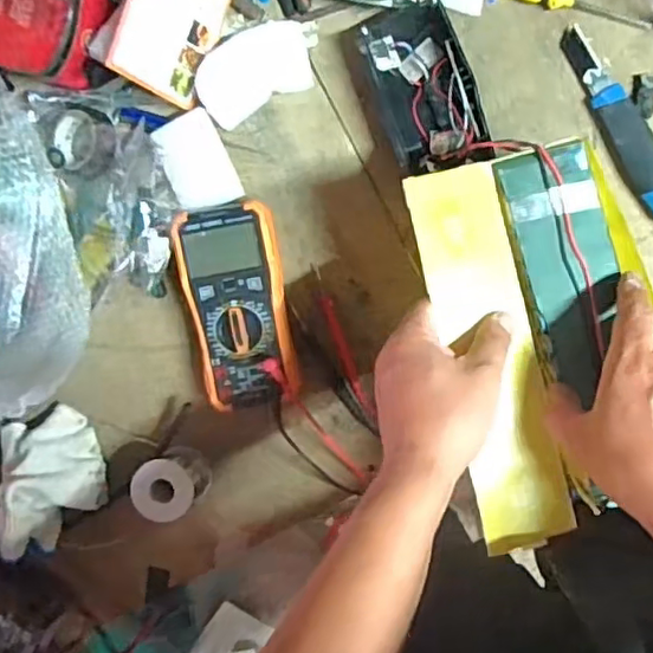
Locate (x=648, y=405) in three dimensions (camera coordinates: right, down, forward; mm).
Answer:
(196, 48, 401)

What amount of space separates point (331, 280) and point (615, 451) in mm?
309

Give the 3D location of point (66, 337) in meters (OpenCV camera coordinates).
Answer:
(-0.212, 0.010, 0.596)

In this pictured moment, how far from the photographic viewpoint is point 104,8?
619 millimetres

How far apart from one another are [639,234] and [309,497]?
39.3cm

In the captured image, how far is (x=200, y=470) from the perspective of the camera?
2.129 ft

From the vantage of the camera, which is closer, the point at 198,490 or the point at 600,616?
the point at 600,616

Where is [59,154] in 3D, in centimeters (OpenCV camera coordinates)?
(-23.0, -15.0, 63.4)

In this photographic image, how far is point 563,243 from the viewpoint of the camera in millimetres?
486

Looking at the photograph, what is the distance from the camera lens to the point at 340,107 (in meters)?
0.632

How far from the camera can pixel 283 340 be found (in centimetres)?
60.7

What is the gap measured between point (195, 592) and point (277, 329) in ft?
3.092

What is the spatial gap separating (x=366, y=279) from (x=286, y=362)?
11.0 centimetres

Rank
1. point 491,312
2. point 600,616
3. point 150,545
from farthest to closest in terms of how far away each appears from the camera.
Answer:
1. point 150,545
2. point 491,312
3. point 600,616

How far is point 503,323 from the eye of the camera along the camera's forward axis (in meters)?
0.482

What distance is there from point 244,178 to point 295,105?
0.079 meters

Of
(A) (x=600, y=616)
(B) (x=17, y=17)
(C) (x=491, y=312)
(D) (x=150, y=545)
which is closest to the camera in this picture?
(A) (x=600, y=616)

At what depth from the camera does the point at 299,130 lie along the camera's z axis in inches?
24.89

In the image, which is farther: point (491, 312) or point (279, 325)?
point (279, 325)

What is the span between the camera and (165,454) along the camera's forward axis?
2.110 ft

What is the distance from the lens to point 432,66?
599 millimetres

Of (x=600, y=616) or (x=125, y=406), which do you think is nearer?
(x=600, y=616)

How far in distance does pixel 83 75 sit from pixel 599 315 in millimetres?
481
